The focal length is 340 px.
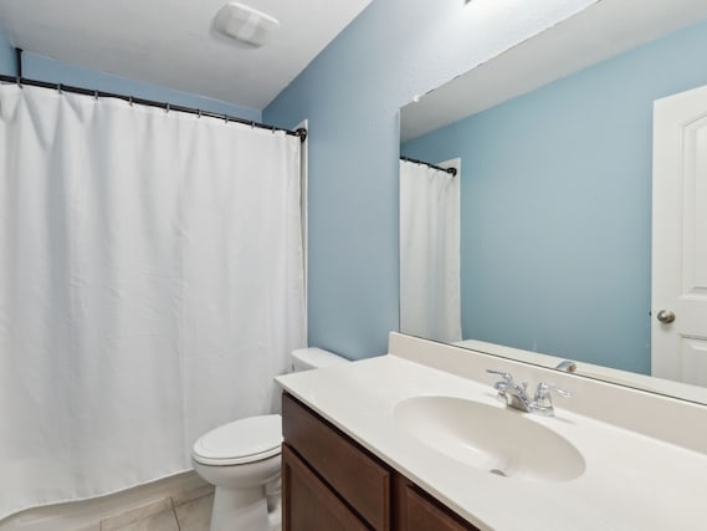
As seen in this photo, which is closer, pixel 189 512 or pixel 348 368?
pixel 348 368

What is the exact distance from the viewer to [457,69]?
1147 mm

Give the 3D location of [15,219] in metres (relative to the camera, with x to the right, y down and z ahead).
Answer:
(-1.38, -0.19, 1.32)

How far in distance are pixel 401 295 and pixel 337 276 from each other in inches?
18.1

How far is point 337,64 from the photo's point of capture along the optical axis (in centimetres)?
166

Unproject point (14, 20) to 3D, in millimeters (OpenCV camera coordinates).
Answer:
(-1528, -1102, 1453)

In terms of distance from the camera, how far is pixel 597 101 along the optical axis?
0.87 m

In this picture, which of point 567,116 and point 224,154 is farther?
point 224,154

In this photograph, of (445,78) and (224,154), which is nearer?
(445,78)

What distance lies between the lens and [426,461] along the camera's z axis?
0.64 metres

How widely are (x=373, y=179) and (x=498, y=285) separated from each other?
27.8 inches

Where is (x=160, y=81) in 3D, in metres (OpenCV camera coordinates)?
(-1.19, -1.13, 2.03)

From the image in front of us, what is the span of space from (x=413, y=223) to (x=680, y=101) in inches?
30.0

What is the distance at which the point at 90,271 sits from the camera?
1.45m

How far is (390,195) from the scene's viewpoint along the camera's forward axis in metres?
1.41

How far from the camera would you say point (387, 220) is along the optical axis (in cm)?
144

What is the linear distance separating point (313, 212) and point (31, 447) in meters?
1.64

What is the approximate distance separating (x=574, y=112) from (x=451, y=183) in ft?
1.29

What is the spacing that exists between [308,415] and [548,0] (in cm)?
131

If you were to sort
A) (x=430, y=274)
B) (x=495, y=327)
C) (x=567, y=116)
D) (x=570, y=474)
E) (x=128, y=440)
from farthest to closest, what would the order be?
(x=128, y=440) → (x=430, y=274) → (x=495, y=327) → (x=567, y=116) → (x=570, y=474)

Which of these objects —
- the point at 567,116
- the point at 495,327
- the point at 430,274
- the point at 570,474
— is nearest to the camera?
the point at 570,474

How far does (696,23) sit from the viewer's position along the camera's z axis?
0.74 m

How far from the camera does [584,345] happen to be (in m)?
0.90
